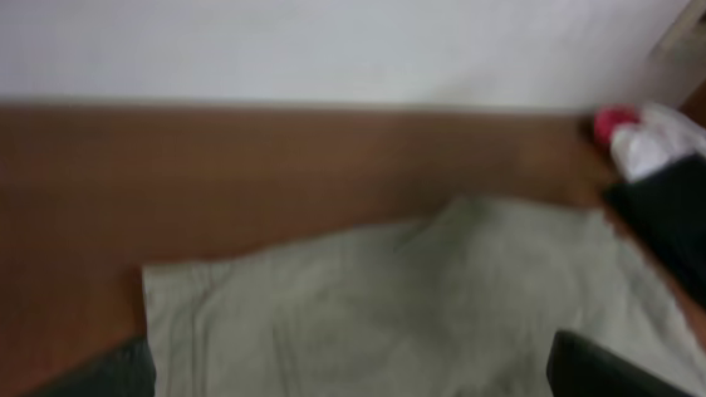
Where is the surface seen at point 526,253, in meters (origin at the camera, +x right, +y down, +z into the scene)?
(0.223, 0.070, 0.518)

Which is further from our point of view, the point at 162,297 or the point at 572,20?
the point at 572,20

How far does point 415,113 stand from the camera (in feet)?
2.347

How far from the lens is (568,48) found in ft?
2.389

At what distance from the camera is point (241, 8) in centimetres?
52.7

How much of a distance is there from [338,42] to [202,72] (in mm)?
196

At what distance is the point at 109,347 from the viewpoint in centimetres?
33.6

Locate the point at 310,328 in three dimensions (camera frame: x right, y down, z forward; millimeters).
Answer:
(-40, 124, 385)

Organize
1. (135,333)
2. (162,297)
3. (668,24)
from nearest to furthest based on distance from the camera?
(135,333), (162,297), (668,24)

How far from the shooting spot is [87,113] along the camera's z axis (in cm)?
54.1

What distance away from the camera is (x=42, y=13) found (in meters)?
0.472

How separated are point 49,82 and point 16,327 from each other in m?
0.340

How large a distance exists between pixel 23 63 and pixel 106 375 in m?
0.592

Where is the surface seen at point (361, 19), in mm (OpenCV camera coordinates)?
(12, -252, 580)

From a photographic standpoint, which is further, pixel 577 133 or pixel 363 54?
pixel 577 133

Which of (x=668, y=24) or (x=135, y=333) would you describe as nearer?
(x=135, y=333)

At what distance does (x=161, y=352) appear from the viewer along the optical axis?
0.341 m

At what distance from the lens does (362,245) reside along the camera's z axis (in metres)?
0.473

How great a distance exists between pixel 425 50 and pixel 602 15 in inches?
12.99

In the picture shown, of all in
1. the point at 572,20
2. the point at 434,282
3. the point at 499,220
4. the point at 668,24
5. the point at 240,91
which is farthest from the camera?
the point at 668,24

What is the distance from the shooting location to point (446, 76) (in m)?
0.689

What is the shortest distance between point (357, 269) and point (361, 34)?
34.9cm

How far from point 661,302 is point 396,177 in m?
0.369
